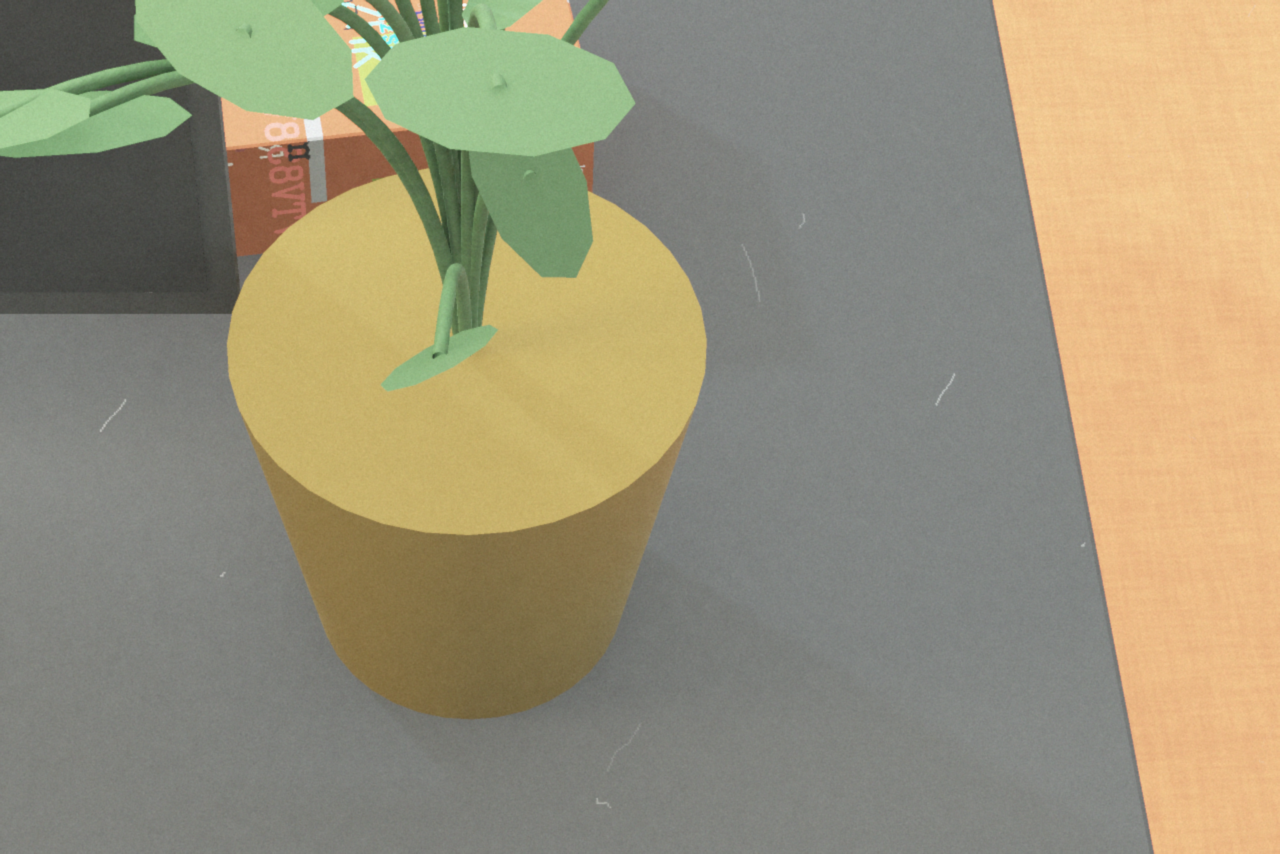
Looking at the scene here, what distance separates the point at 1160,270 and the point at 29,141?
132.4cm

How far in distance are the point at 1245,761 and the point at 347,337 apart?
93.9 cm

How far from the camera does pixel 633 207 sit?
1171mm

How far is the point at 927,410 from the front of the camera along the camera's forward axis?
1117 millimetres

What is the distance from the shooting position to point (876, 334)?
1138 millimetres

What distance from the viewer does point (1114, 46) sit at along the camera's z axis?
83.31 inches

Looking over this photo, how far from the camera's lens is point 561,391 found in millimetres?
953

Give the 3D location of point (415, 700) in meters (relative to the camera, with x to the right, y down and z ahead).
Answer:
(-0.071, 0.086, 1.026)

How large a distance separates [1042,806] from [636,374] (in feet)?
0.642

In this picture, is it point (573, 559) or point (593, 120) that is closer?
point (593, 120)

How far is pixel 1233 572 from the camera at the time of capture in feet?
6.089

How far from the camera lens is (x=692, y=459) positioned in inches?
43.33

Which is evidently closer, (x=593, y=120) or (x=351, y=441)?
(x=593, y=120)

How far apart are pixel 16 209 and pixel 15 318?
0.535 feet

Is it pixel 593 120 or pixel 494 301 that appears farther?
pixel 494 301

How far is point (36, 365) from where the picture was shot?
1117 millimetres

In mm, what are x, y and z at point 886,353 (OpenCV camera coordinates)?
(86, -26, 1132)

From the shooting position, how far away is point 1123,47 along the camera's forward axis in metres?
2.116

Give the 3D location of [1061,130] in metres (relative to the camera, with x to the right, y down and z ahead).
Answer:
(0.269, -0.189, 2.068)

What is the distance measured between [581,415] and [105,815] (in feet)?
0.664

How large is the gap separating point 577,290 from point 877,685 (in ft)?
0.562
